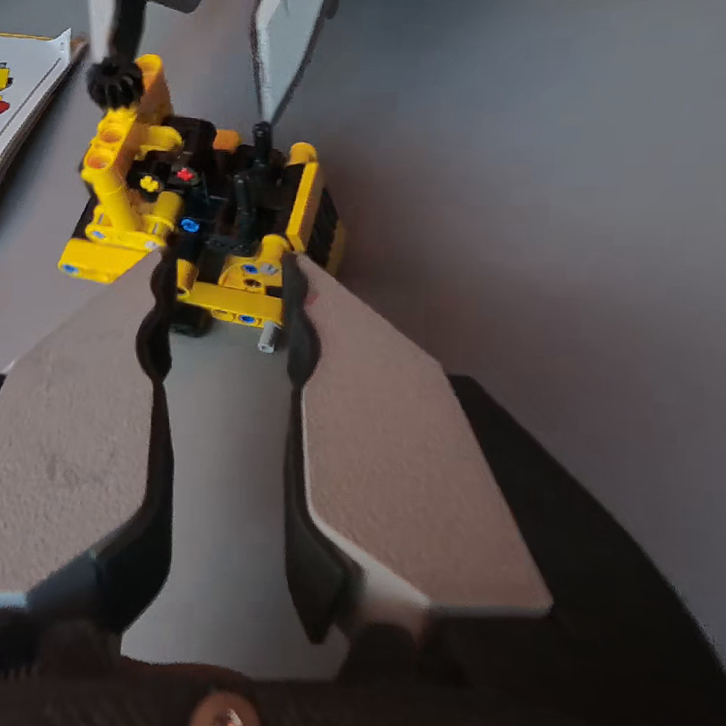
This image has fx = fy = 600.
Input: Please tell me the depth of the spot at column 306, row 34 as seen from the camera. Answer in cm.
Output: 16.0cm
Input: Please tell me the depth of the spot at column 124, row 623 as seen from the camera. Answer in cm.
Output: 7.3cm
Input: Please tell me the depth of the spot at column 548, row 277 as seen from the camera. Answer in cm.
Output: 20.1cm
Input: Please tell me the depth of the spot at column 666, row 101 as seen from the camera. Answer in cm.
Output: 23.5cm
